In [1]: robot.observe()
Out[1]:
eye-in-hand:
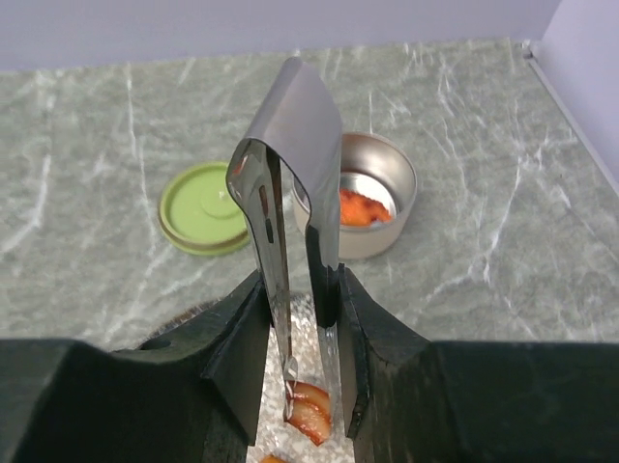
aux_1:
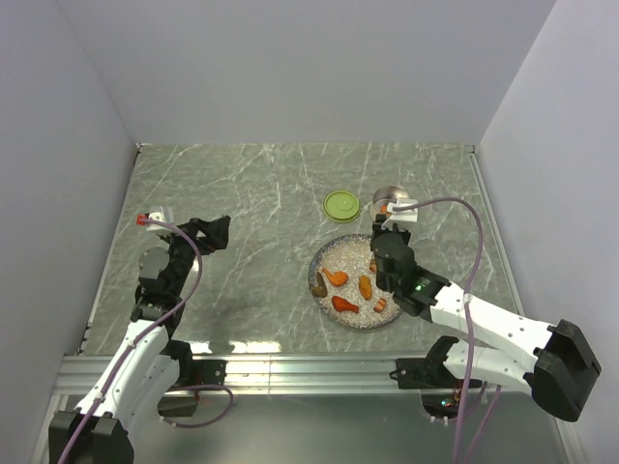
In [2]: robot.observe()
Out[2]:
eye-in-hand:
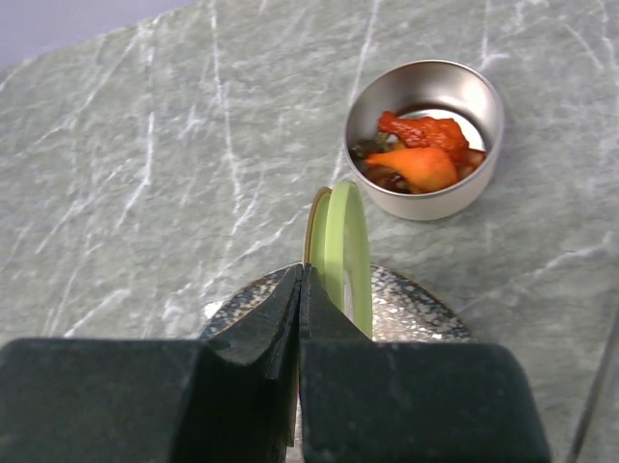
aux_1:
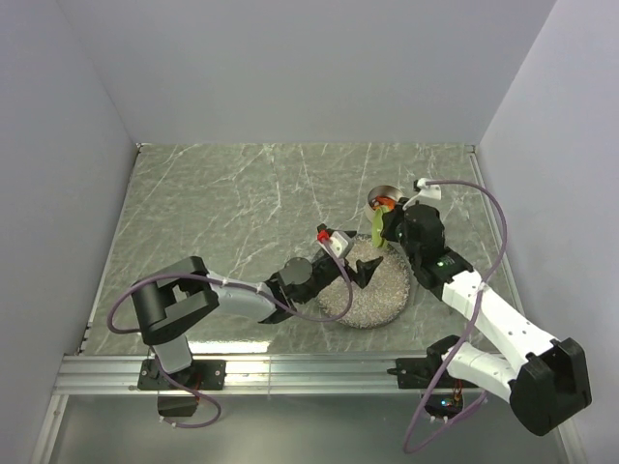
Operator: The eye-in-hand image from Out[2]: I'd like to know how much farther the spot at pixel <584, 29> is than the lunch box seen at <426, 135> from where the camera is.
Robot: About 5.2 cm
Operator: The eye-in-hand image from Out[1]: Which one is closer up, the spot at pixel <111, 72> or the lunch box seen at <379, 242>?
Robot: The lunch box seen at <379, 242>
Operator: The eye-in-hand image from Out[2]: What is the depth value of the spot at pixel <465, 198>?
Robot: About 28.0 cm
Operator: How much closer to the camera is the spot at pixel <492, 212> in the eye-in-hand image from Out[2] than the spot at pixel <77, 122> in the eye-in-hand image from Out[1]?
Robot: 16.7 cm
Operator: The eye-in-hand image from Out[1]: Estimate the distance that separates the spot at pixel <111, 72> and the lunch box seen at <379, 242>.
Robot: About 44.8 cm
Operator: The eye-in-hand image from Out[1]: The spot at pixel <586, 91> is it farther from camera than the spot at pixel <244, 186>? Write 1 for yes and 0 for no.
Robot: 1
